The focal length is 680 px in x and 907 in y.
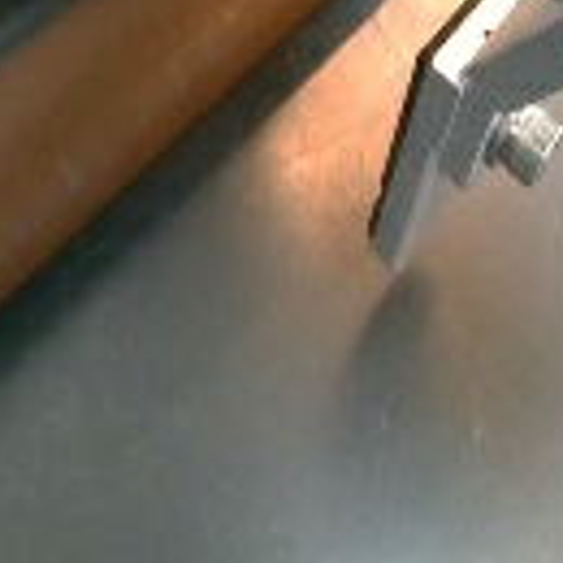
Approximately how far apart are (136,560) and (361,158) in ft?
0.27

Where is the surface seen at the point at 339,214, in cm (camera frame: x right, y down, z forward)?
(1.2, -1.1, 15.1)

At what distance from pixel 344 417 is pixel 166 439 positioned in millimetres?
34

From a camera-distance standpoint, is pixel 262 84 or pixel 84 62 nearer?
pixel 84 62

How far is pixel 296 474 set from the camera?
129mm

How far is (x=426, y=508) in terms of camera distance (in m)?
0.13

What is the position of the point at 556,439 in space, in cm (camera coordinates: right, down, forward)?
(5.1, 2.2, 13.6)

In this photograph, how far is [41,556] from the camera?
119 millimetres

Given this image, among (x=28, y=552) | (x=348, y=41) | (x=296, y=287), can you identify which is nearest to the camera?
(x=28, y=552)

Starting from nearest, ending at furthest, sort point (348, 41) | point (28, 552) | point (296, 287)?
1. point (28, 552)
2. point (296, 287)
3. point (348, 41)

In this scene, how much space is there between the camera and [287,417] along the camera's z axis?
13.3 centimetres

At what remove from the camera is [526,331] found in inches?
5.68

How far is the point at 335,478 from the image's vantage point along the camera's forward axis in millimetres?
130

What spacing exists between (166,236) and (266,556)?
0.175 ft

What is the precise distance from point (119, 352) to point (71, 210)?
0.077 ft

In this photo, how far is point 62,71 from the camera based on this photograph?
13.0 cm

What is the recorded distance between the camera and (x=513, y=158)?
0.12m

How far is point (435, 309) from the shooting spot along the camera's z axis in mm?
144

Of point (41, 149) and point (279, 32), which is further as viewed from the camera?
point (279, 32)

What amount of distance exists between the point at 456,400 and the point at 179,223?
0.06m

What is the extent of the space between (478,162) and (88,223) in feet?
0.26

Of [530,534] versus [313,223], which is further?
[313,223]

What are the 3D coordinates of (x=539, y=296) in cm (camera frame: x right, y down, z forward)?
(5.2, 0.2, 14.8)
